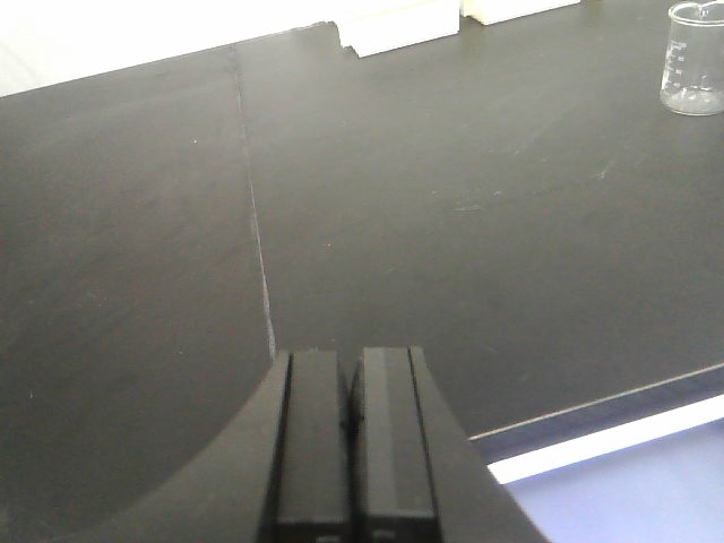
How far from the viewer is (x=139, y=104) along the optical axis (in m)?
0.69

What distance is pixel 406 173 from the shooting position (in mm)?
445

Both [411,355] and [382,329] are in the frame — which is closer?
[411,355]

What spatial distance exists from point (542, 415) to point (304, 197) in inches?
9.99

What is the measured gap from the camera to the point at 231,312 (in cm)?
34.8

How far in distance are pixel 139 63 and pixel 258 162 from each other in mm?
452

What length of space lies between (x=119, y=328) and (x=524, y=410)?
24.7cm

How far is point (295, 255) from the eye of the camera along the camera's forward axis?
38.5 cm

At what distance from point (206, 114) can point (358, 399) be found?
22.67 inches

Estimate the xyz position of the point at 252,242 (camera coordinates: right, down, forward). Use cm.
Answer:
(-7.0, -0.3, 40.6)

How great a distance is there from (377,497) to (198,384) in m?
0.25

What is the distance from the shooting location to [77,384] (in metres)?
0.32

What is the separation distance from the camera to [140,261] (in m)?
0.41

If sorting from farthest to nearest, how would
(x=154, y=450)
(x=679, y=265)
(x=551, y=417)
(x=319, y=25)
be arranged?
1. (x=319, y=25)
2. (x=679, y=265)
3. (x=154, y=450)
4. (x=551, y=417)

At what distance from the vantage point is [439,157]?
455 mm

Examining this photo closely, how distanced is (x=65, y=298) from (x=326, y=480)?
36.9 cm

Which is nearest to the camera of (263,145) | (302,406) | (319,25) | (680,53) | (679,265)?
(302,406)

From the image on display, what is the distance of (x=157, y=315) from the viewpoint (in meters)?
0.36

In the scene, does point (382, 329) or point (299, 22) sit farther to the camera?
point (299, 22)

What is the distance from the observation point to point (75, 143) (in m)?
0.63

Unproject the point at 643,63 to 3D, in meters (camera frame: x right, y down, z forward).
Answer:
(0.277, -0.172, 0.529)

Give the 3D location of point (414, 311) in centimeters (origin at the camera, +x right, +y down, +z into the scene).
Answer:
(3.8, 3.8, 32.0)

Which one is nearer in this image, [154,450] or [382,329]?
[154,450]
